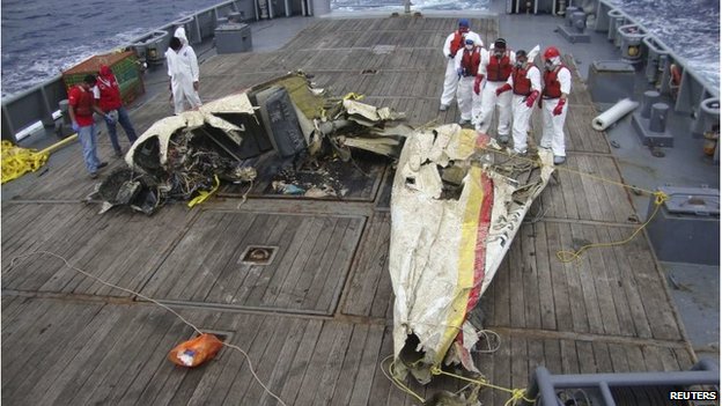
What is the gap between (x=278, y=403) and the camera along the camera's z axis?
4.47 meters

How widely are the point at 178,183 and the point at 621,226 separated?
18.7 feet

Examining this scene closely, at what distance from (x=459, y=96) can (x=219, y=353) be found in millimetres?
6281

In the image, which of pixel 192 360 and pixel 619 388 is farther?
pixel 192 360

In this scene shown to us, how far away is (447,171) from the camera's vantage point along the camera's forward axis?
265 inches

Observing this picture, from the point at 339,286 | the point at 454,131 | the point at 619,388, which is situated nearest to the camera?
the point at 619,388

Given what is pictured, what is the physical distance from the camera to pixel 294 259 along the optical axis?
6273 millimetres

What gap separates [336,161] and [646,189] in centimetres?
429

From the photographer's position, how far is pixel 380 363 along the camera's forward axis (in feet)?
15.6

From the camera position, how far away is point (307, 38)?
15.9 metres

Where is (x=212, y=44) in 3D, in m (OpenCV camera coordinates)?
(-4.32, -4.61, 16.19)

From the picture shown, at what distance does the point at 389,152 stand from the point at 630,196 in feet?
10.7

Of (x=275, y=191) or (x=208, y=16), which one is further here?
(x=208, y=16)

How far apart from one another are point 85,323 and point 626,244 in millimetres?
5744

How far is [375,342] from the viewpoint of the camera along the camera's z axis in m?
5.00

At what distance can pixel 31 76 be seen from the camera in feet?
78.2

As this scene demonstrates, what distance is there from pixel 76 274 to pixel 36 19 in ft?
140

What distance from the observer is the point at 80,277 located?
6.20 metres

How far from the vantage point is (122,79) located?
11.4m

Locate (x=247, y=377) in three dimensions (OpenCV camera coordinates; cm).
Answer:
(-97, 148, 473)

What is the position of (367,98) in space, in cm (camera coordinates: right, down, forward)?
(12, -204, 1093)

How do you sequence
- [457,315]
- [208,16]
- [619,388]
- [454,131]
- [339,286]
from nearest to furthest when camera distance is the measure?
[619,388], [457,315], [339,286], [454,131], [208,16]

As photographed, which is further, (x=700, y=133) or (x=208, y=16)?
(x=208, y=16)
